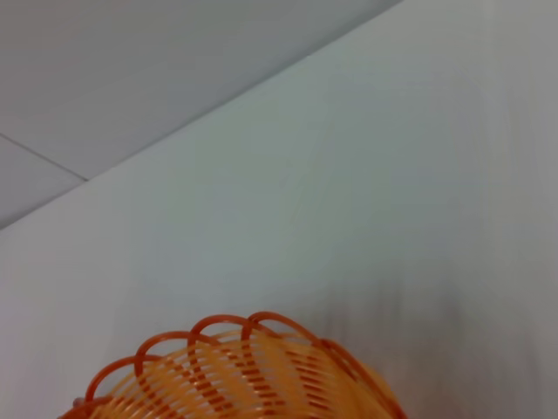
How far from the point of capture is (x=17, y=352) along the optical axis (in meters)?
0.481

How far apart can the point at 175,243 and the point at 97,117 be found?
0.147 metres

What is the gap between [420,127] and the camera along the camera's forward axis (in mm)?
276

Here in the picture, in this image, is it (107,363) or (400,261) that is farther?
(107,363)

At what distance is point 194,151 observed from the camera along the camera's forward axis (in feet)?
1.406

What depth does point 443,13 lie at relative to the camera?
30.2 centimetres

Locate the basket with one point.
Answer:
[245, 371]

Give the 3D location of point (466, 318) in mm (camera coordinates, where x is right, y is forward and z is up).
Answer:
(73, 214, -43)

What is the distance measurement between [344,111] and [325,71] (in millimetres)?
47

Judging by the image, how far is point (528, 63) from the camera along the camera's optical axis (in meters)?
0.248

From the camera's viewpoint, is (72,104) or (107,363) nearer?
(107,363)

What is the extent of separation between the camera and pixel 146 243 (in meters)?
0.414

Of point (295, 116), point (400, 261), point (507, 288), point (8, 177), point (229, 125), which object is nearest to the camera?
point (507, 288)

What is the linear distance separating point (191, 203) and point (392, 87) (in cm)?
17.4

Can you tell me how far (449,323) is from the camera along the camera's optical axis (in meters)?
0.219

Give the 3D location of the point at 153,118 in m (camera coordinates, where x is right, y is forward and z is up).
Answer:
(-0.111, 0.448, 0.078)

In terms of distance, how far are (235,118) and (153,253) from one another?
0.396 ft

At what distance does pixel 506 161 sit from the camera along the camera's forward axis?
233 millimetres
